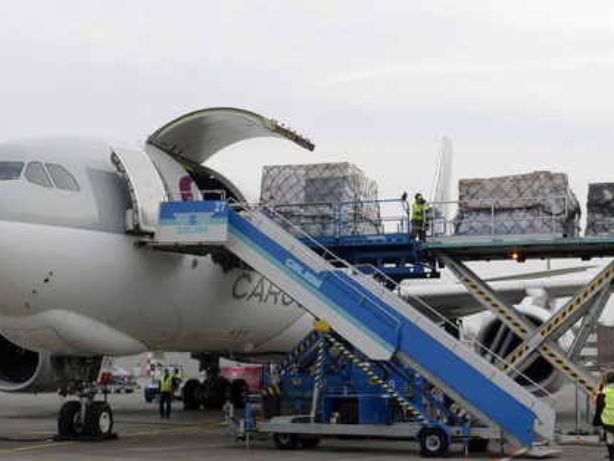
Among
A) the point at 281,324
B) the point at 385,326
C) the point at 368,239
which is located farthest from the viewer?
the point at 281,324

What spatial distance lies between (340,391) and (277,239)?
2609 mm

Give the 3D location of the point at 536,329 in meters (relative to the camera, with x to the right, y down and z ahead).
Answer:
(4.15, 1.78, 17.87)

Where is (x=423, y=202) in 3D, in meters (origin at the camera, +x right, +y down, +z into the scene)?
(1.96, -0.47, 16.66)

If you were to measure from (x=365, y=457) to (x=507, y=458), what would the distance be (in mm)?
1988

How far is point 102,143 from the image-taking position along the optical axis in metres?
15.6

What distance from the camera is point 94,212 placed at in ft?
47.4

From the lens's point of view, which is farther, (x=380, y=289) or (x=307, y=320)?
(x=307, y=320)

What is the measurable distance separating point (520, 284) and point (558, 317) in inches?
222

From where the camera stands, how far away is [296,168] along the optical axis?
1843 cm

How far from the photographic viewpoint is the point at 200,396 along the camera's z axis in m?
26.9

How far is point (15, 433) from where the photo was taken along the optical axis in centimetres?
1885

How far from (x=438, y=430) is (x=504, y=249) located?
4112 millimetres

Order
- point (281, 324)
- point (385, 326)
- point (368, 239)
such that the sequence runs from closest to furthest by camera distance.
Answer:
1. point (385, 326)
2. point (368, 239)
3. point (281, 324)

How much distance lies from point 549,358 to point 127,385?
2871 cm

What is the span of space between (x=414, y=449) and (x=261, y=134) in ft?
20.4

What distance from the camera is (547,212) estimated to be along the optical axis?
54.1 ft

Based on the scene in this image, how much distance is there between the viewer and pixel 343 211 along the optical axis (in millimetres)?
17821

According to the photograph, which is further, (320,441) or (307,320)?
(307,320)

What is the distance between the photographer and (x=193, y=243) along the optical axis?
14.8 meters

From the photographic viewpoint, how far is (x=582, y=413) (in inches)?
933

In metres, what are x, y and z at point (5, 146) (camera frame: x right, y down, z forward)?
(-4.40, -1.22, 14.48)
